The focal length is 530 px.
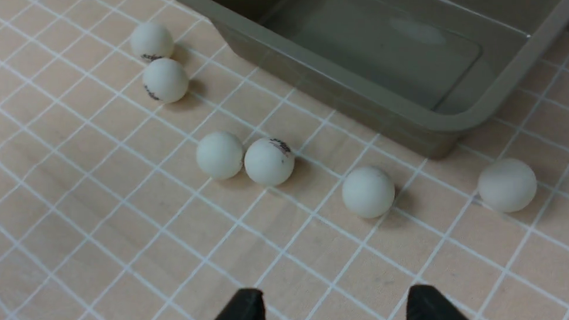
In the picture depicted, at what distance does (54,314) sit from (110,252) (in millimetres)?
60

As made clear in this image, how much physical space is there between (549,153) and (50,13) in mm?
536

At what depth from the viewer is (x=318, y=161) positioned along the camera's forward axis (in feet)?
1.48

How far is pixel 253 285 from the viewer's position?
15.70 inches

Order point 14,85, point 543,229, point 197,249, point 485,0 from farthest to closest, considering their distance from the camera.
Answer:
point 14,85
point 485,0
point 197,249
point 543,229

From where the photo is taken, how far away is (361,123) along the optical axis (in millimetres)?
465

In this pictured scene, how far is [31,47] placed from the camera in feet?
1.94

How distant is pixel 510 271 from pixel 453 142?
10.4 cm

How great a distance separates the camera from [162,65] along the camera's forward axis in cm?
49.0

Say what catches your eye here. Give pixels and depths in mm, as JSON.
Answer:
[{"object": "single ball", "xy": [368, 192], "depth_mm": 387}]

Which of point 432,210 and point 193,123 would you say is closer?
point 432,210

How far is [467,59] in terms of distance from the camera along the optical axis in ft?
1.60

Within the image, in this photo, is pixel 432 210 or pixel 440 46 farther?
pixel 440 46

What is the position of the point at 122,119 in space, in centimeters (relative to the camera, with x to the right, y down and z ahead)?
(-15.1, -3.8, 51.3)

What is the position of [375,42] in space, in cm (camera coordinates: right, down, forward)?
(8.9, -11.4, 51.8)

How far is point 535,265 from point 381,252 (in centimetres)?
11.0

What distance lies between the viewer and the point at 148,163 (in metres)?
0.48

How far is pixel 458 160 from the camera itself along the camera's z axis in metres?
0.43
